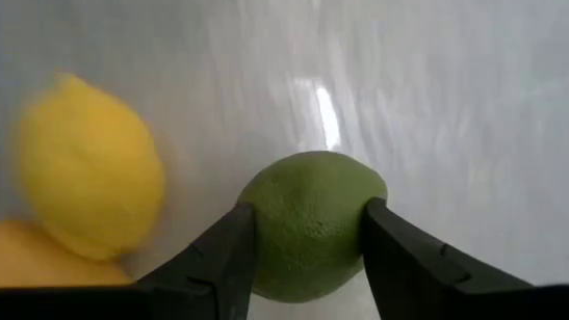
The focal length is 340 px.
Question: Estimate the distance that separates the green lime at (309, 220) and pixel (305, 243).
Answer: 6 mm or so.

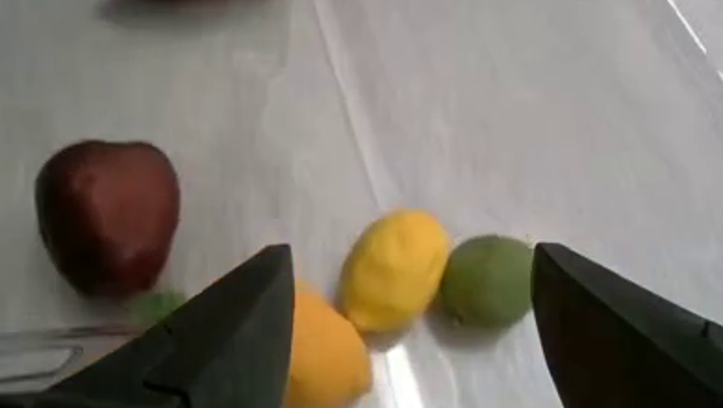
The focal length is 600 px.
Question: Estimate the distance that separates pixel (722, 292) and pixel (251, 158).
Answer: 298 mm or so.

